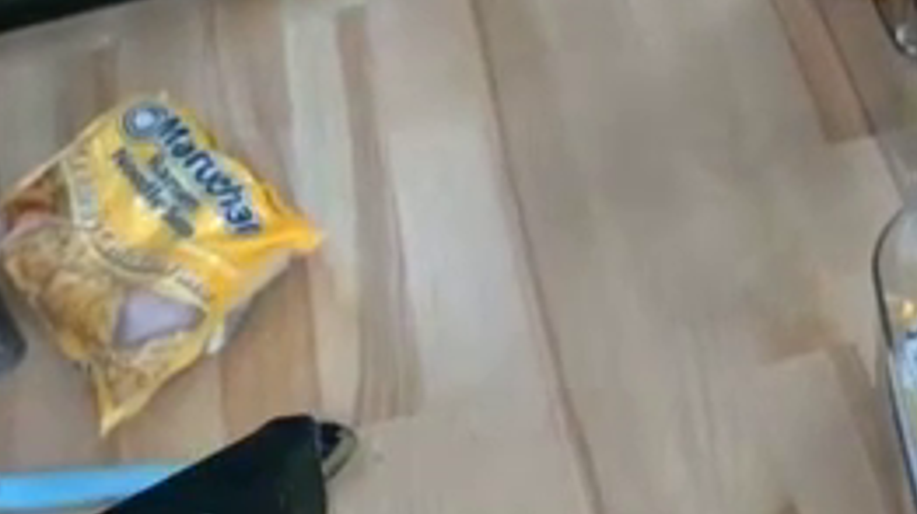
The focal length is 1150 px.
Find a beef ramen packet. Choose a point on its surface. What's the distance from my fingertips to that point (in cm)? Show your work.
Where the fingertips would meet: pixel (719, 478), depth: about 10.9 cm
Beef ramen packet: pixel (145, 236), depth: about 47.8 cm
Forward = object depth - fingertip depth = 47.8 - 10.9 = 36.9 cm
Right of the fingertips: about -20.5 cm
Down from the fingertips: about -3.9 cm
Straight-line distance = sqrt(forward^2 + right^2 + down^2) = sqrt(36.9^2 + (-20.5)^2 + (-3.9)^2) = 42.4 cm
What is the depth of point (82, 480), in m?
0.460
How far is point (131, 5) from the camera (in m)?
0.604
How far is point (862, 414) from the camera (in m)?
0.448
